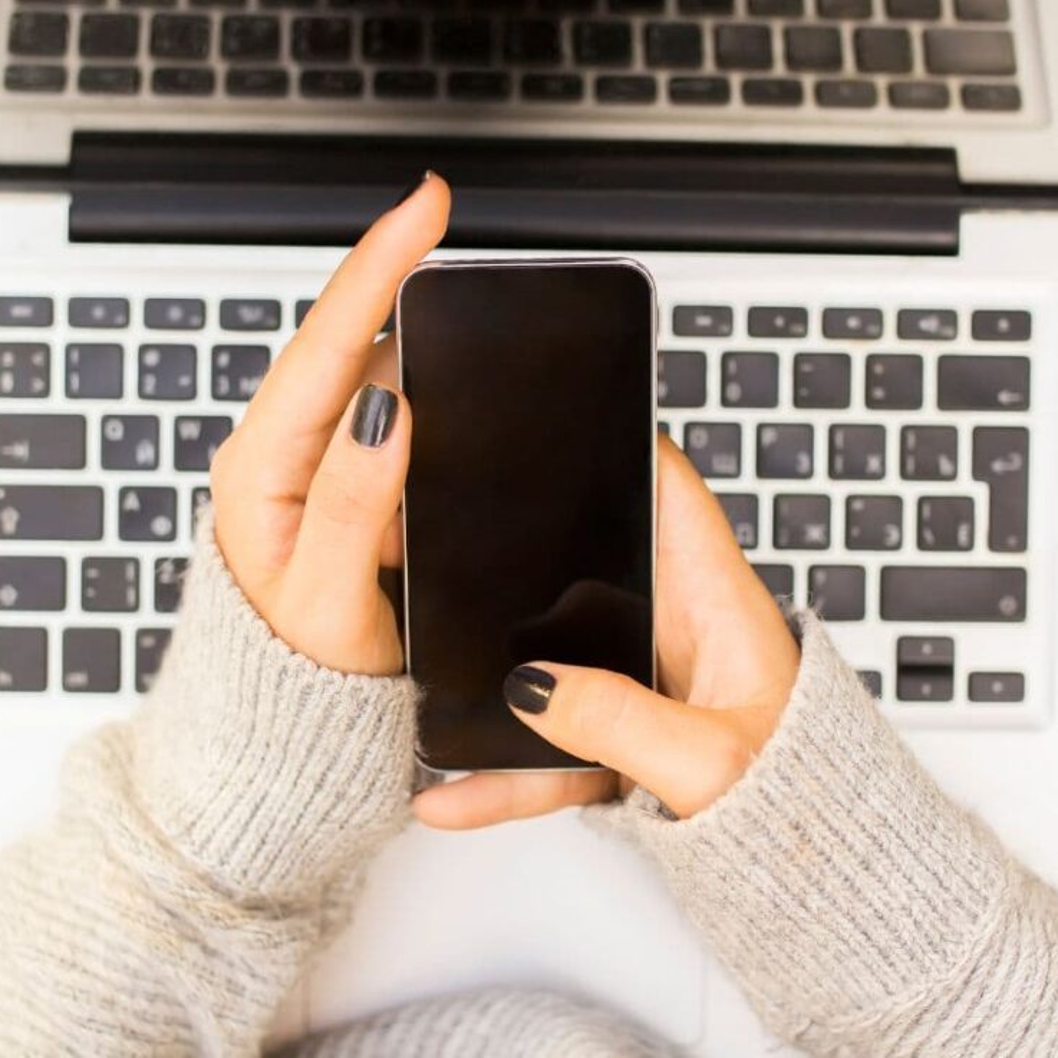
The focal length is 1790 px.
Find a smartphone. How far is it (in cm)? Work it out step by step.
Position in the image: (524, 488)
Edge pixels: (501, 765), (541, 263)
Span in pixels = sqrt((541 - 501)**2 + (765 - 263)**2) = 504 px
Real span ~ 12.1 cm
Depth = focal length * real span / span in pixels = 1790 * 12.1 / 504 = 43.0 cm
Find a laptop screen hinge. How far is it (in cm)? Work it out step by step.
Position in the image: (518, 194)
Edge pixels: (78, 187), (959, 208)
Span in pixels = sqrt((959 - 78)**2 + (208 - 187)**2) = 881 px
Real span ~ 23.2 cm
Depth = focal length * real span / span in pixels = 1790 * 23.2 / 881 = 47.1 cm
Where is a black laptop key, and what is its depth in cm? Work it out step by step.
Position in the image: (953, 593)
Edge pixels: (882, 593), (1027, 595)
Span in pixels = sqrt((1027 - 882)**2 + (595 - 593)**2) = 145 px
Real span ~ 3.9 cm
Depth = focal length * real span / span in pixels = 1790 * 3.9 / 145 = 48.1 cm
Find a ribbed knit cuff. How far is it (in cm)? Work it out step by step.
Position in the image: (830, 862)
Edge pixels: (762, 752), (915, 996)
Span in pixels = sqrt((915 - 762)**2 + (996 - 752)**2) = 288 px
Real span ~ 6.7 cm
Depth = focal length * real span / span in pixels = 1790 * 6.7 / 288 = 41.6 cm
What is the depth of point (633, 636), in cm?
43.5
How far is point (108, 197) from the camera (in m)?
0.469
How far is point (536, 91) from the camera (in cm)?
46.6
